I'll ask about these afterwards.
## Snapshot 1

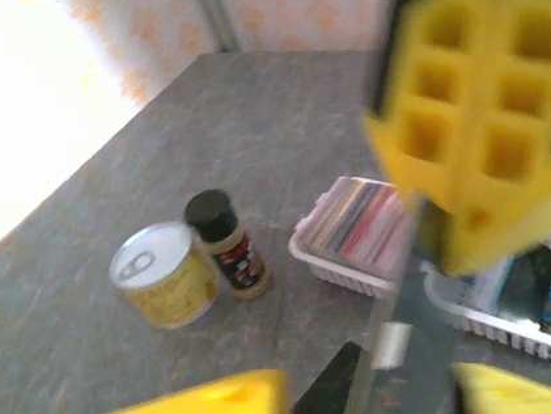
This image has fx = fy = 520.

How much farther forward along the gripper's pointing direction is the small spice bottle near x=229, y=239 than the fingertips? 29.5 cm
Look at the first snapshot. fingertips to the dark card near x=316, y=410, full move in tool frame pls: Left: 3.2 cm, down: 23.1 cm, forward: 20.5 cm
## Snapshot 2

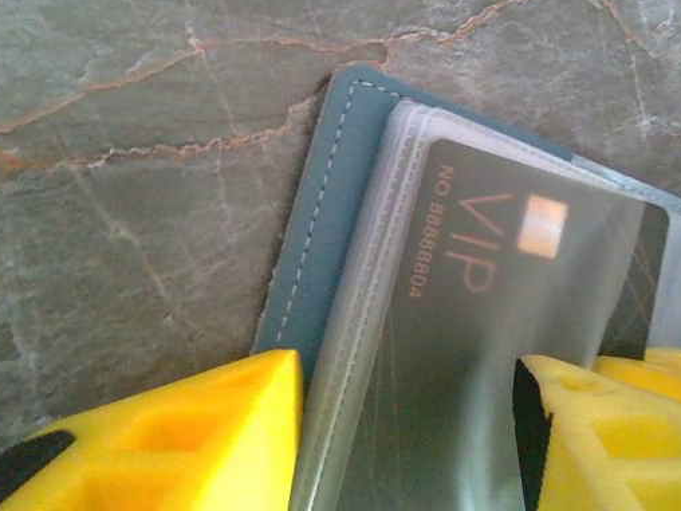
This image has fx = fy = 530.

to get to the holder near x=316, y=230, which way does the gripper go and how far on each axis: Left: 1.8 cm, up: 2.2 cm, forward: 1.6 cm
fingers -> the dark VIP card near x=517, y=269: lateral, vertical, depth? Right: 2.1 cm, up: 1.2 cm, forward: 1.9 cm
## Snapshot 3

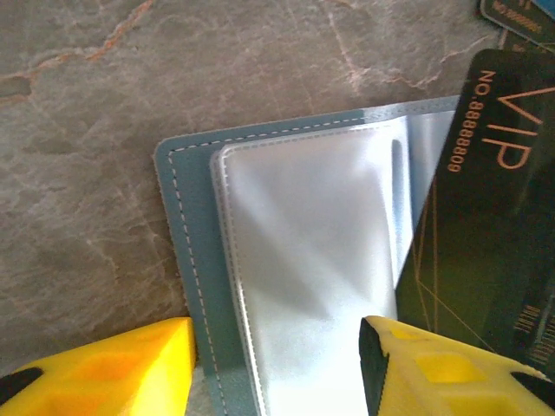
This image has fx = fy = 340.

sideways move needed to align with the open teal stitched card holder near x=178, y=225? Left: 2.5 cm
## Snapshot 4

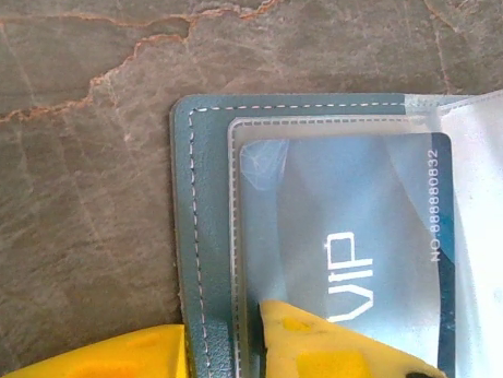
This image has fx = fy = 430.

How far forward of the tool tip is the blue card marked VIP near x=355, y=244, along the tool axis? 1.4 cm
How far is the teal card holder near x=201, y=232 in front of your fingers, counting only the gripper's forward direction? 0.6 cm
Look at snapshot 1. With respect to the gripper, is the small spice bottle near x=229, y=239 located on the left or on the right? Left
